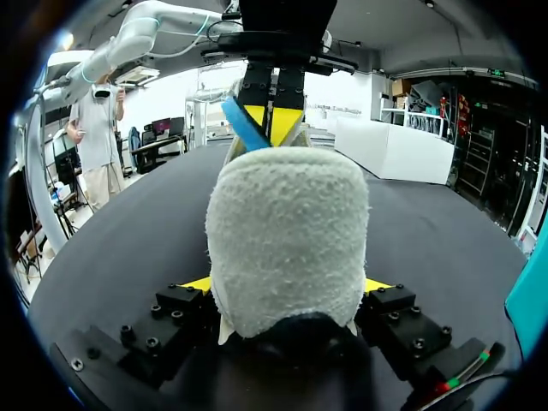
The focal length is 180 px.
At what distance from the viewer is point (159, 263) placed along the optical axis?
15.0 cm

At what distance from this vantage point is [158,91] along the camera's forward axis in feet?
10.748

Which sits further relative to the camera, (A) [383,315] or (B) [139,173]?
(B) [139,173]

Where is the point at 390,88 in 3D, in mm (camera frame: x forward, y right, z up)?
(3491, 2866, 3369)

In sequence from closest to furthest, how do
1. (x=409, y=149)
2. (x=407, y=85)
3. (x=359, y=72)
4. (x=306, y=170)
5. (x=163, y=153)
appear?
(x=306, y=170) → (x=409, y=149) → (x=407, y=85) → (x=359, y=72) → (x=163, y=153)

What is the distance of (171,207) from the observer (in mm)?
254

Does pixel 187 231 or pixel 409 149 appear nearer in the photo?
pixel 187 231

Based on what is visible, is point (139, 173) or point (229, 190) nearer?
point (229, 190)

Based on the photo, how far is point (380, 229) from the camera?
218 mm

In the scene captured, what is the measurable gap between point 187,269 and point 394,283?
20.0 centimetres

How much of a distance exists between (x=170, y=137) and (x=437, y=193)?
242.3 centimetres

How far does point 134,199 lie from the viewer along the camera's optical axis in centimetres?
28.0

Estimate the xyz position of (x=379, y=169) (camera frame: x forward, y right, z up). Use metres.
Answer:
(0.402, 0.233, 0.105)

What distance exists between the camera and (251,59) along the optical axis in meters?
0.106

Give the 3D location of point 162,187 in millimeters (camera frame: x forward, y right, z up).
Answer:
(336, -283, 54)

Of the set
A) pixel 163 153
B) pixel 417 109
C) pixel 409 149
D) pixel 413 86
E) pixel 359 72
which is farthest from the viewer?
pixel 163 153

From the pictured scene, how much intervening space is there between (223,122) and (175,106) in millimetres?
1675

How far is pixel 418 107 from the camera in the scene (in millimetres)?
2411

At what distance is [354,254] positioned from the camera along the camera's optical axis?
0.064m

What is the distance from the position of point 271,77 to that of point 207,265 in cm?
17.6

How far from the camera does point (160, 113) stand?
3574 mm

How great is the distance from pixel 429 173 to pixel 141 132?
17.280ft

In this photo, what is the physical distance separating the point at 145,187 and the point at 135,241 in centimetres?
24.7
